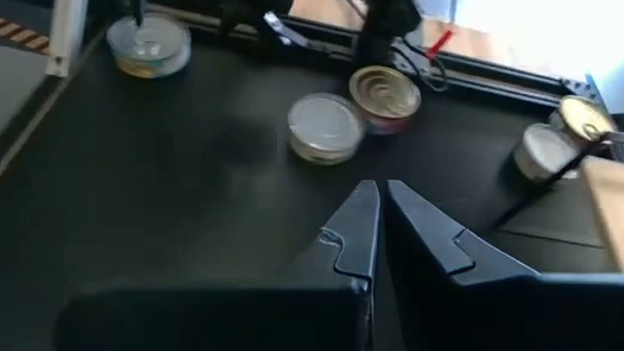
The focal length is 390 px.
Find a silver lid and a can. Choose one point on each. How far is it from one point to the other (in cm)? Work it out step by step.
Silver lid: pixel (325, 123), depth ~ 44.5 cm
Can: pixel (385, 94), depth ~ 48.7 cm
Offset across the image ~ 8.2 cm
Depth offset = 48.7 - 44.5 = 4.2 cm
Total distance = sqrt(offset across the image**2 + depth offset**2) = sqrt(8.2**2 + 4.2**2) = 9.2 cm
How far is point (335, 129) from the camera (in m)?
0.444
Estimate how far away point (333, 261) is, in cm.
6.2
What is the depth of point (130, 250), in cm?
34.2
